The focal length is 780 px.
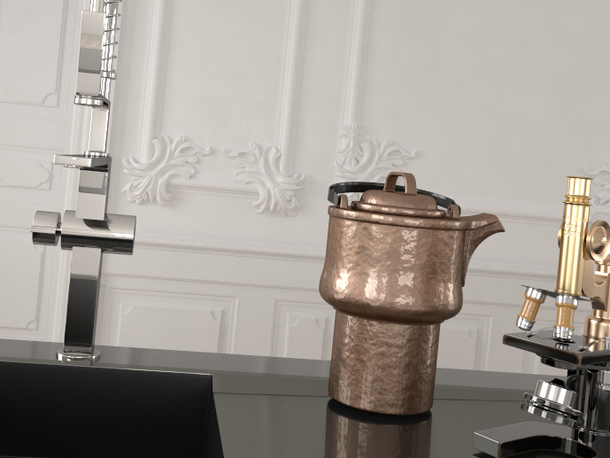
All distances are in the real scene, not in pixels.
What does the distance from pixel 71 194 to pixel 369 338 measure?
8.55 ft

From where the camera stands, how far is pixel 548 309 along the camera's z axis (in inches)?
146

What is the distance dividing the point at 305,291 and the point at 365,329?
2575 millimetres

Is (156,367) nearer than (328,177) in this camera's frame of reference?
Yes

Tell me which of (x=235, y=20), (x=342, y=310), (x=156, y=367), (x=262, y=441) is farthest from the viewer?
(x=235, y=20)

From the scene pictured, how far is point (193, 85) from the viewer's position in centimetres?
334

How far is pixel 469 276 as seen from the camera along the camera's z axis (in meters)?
3.60

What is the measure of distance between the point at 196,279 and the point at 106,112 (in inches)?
95.9

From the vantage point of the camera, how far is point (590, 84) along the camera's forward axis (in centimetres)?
364

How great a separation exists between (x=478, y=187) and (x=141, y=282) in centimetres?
157

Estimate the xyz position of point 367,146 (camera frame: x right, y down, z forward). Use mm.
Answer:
(277, -365, 3460)

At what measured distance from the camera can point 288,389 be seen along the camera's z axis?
3.28ft

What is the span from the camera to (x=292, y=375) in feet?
3.40

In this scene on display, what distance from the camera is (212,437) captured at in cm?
92

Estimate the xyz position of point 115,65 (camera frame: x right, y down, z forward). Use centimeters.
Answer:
(-80, -69, 323)

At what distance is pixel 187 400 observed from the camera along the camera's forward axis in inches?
39.4

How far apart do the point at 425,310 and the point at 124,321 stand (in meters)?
2.64

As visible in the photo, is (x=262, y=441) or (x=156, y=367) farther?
(x=156, y=367)

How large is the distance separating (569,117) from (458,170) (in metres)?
0.58

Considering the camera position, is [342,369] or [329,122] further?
[329,122]

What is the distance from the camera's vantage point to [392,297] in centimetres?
89

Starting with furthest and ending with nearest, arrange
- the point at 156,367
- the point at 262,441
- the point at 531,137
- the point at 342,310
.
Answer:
the point at 531,137 → the point at 156,367 → the point at 342,310 → the point at 262,441

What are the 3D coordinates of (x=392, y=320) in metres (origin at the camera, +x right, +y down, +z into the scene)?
(0.10, 0.10, 0.91)
